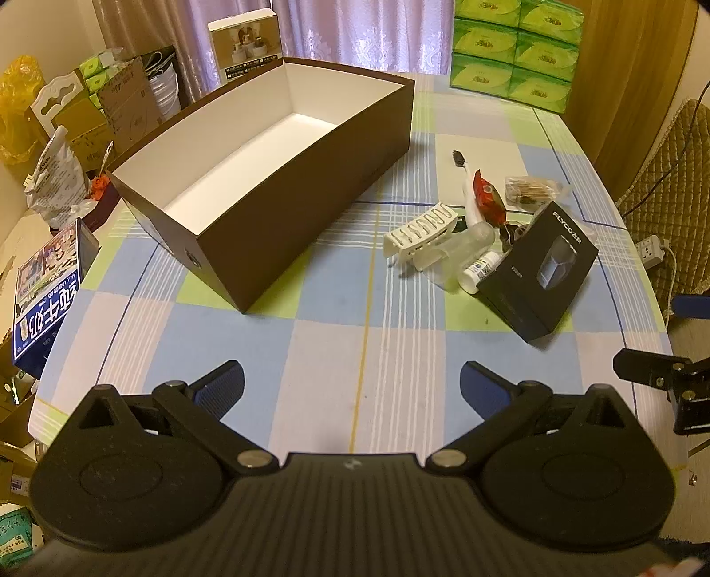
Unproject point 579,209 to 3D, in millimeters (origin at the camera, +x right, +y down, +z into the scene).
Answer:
(331, -114, 402)

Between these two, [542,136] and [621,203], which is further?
[621,203]

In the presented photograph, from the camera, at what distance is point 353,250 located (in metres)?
0.369

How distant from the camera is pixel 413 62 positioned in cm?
128.6

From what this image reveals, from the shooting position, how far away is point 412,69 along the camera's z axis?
131.8 cm

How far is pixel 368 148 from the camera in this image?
0.373 m

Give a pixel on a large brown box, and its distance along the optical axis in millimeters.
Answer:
[274, 187], 273 millimeters

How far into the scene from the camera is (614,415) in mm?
67

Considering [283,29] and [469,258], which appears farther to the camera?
[283,29]

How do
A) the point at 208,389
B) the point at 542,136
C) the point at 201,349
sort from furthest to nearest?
the point at 542,136
the point at 201,349
the point at 208,389

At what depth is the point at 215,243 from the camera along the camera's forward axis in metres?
0.248

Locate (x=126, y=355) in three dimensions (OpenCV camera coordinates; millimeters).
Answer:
(-258, 78, 302)

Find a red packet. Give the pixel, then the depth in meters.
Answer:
(488, 198), 0.349 meters

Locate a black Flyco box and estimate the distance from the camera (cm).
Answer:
(538, 270), 27.9 cm

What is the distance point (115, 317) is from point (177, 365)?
0.412ft

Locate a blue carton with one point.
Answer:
(42,289)

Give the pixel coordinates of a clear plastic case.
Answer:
(452, 253)

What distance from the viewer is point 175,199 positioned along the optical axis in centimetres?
43.0

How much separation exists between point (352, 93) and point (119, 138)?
1.006m

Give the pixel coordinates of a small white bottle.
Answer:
(476, 270)

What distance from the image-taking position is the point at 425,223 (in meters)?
0.336

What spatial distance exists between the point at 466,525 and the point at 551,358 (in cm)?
30.5

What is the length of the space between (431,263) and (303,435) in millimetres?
211
